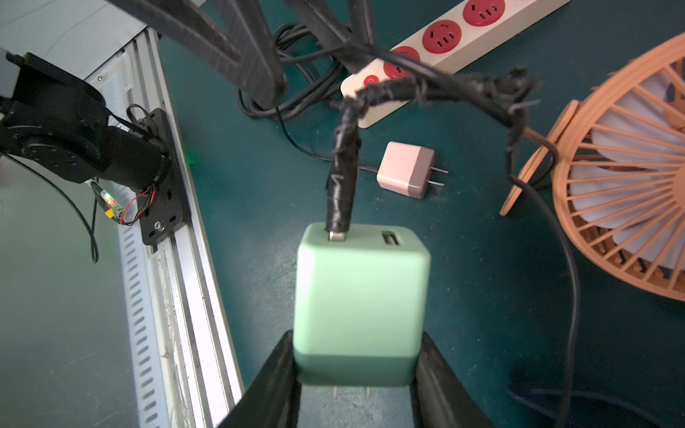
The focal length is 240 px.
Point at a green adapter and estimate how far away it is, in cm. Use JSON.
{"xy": [362, 277], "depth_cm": 7.2}
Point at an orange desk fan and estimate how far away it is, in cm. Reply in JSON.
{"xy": [617, 134], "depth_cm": 13.6}
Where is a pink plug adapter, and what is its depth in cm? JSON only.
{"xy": [405, 167], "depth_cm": 23.0}
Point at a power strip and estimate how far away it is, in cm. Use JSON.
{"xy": [479, 24], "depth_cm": 23.7}
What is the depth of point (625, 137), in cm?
13.5
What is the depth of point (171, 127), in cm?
38.0
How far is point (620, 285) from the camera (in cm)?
18.2
